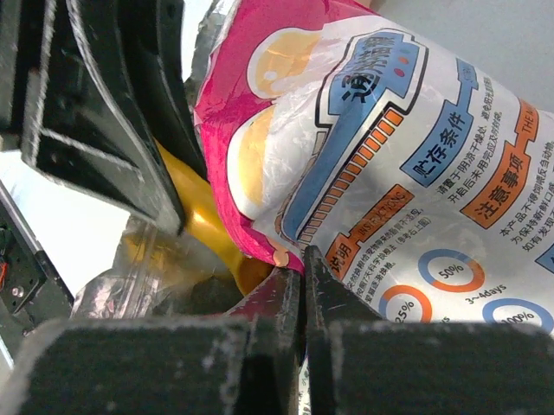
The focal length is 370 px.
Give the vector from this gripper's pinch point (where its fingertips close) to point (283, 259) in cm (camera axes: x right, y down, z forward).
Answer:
(-0.8, -0.1, -2.6)

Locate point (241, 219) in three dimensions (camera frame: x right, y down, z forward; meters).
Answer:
(-0.011, 0.004, 0.120)

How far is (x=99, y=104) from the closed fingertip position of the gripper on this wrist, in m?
0.122

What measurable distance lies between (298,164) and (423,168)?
0.042 metres

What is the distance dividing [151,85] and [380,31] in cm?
12.9

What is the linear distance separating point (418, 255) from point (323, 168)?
53 mm

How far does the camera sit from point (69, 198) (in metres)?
0.513

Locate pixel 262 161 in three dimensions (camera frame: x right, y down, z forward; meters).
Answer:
(-0.004, -0.014, 0.117)

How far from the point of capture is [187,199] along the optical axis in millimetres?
190

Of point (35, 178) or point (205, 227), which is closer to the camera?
point (205, 227)

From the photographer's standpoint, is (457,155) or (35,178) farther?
(35,178)

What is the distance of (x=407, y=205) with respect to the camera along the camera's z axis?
5.05 inches

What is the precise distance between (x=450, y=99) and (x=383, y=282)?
0.235 feet

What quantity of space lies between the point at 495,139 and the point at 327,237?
0.223ft

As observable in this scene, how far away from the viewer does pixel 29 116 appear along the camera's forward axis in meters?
0.185

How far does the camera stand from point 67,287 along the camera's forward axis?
0.495 metres

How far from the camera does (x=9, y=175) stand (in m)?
0.571

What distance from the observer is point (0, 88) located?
0.185m

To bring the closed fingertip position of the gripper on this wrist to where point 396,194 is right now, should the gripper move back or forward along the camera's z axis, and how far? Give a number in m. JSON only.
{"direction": "back", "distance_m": 0.023}

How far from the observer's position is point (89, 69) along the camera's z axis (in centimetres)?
17.1

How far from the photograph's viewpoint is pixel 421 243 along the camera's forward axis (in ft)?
0.447

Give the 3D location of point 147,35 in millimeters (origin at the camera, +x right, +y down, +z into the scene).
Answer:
(-67, -91, 200)

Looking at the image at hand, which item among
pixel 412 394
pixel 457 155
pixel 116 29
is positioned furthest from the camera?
pixel 116 29

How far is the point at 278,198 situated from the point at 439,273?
71mm

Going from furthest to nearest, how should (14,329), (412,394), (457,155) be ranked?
(14,329)
(457,155)
(412,394)

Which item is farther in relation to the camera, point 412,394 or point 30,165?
point 30,165

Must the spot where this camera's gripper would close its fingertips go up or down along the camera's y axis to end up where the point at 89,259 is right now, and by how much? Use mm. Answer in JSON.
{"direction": "down", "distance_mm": 48}
